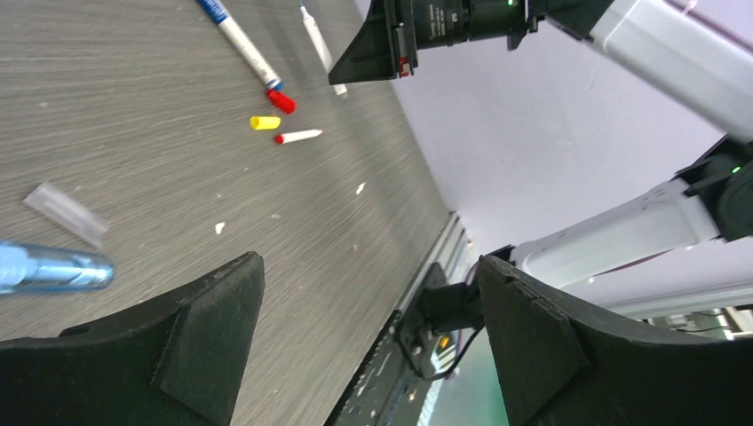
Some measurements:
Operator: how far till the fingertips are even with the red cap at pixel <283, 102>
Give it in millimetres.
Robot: 270 mm
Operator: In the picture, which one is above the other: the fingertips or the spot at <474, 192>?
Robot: The spot at <474, 192>
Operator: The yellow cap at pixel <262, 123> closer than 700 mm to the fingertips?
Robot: Yes
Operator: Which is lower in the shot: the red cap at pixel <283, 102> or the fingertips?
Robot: The fingertips
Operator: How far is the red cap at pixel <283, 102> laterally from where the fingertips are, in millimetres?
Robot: Left: 95 mm
